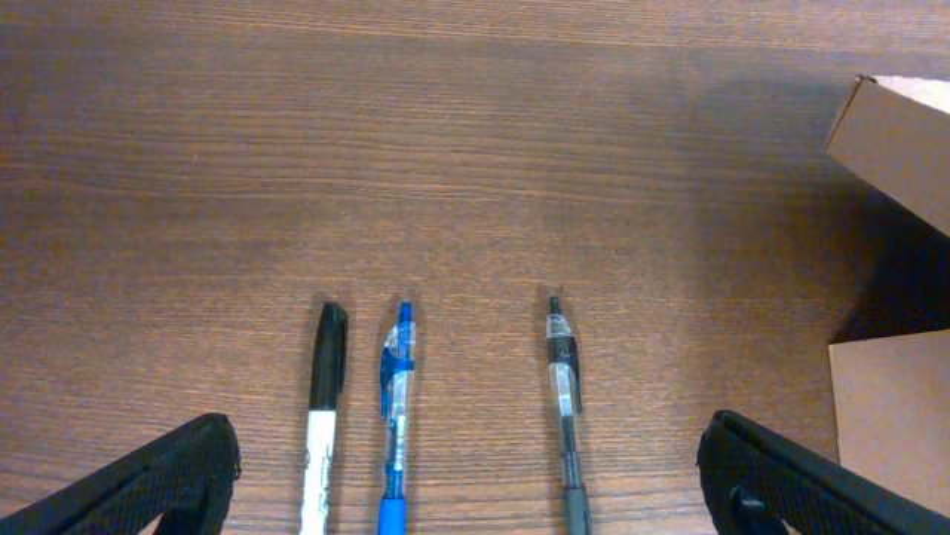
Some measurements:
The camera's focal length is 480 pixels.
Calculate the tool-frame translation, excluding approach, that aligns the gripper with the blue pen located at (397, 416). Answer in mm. 36 millimetres to the left, 86 millimetres down.
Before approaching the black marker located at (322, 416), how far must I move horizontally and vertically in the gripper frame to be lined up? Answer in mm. 68 millimetres to the left, 82 millimetres down.
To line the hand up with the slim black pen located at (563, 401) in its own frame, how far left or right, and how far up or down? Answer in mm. 42 millimetres to the right, 84 millimetres down.
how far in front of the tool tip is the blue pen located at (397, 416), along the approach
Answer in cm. 9.9 centimetres.
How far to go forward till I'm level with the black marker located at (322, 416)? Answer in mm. 94 millimetres.
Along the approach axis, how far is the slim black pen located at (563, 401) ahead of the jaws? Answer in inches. 4.2 inches.
